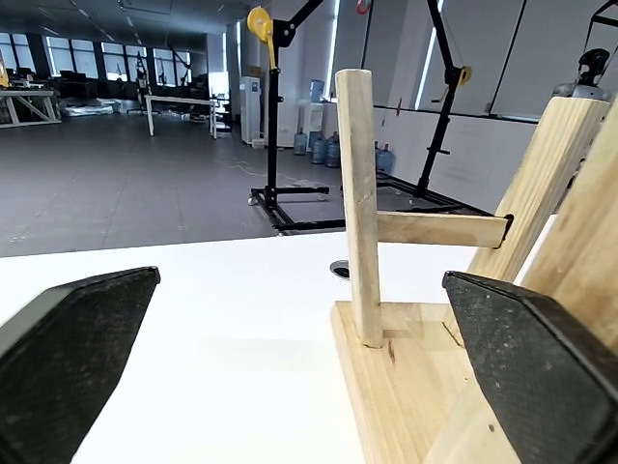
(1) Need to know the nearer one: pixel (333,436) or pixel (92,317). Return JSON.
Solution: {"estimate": "pixel (92,317)"}
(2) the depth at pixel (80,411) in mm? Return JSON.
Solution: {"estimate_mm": 62}
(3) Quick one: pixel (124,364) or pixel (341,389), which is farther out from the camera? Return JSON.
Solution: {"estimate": "pixel (341,389)"}
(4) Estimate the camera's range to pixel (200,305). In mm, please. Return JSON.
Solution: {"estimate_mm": 321}
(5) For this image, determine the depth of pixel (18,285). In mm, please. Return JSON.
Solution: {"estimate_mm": 318}
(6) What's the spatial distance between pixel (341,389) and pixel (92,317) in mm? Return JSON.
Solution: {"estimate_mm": 218}
